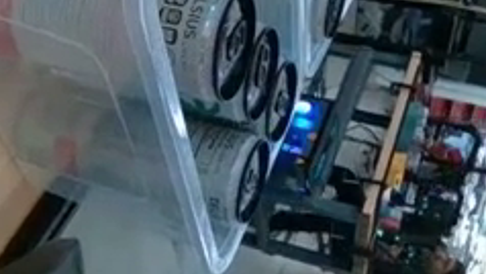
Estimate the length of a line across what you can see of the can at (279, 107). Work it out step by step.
Actual size ≈ 5.1 cm
Opposite edges: (271, 142), (291, 65)
Size in pixels = √((291 - 271)² + (142 - 65)²) = 80 px
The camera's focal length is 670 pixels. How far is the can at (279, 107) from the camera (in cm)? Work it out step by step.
Depth = focal length · actual size / size in pixels = 670 · 5.1 / 80 = 42.7 cm
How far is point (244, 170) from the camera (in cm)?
38.5
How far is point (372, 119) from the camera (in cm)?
346.2
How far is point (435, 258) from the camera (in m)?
3.379
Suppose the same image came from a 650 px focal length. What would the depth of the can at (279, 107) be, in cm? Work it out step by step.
Depth = focal length · actual size / size in pixels = 650 · 5.1 / 80 = 41.4 cm
